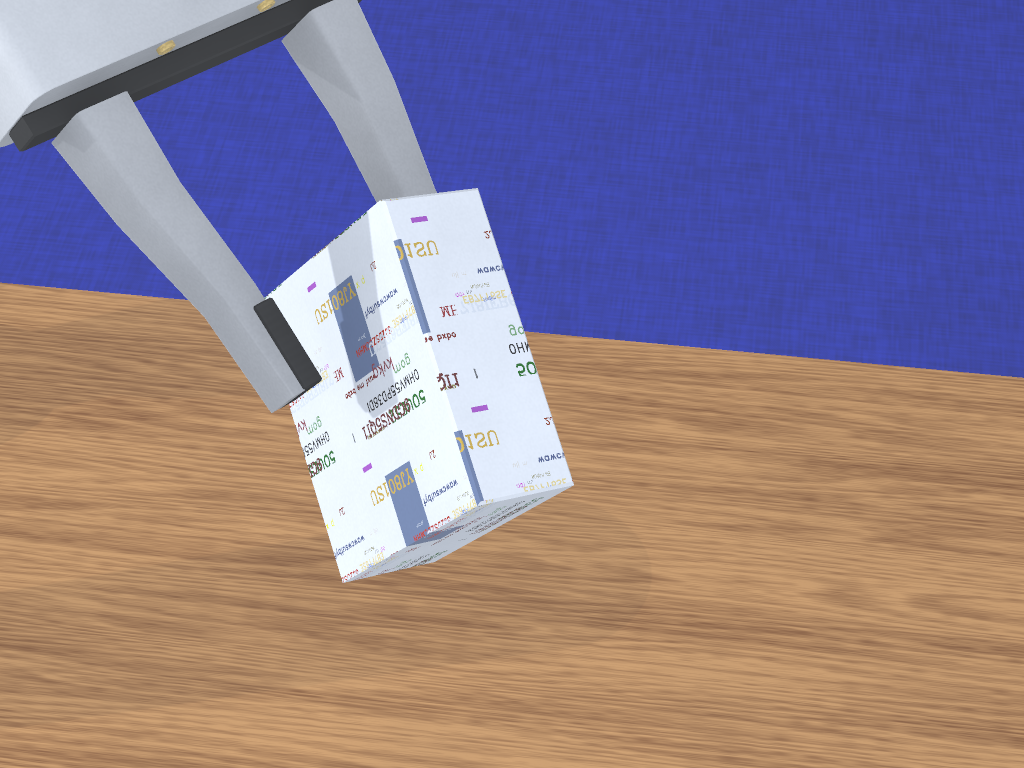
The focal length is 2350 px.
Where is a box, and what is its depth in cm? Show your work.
Pixel: (417, 386)
Opposite edges: (356, 220), (462, 546)
Size in the image = sqrt((462 - 356)^2 + (546 - 220)^2) = 343 px
Physical size ≈ 9.1 cm
Distance = focal length * physical size / size in the image = 2350 * 9.1 / 343 = 62.3 cm
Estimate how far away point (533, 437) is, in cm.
58.4
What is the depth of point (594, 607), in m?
1.011
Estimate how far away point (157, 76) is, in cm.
60.1
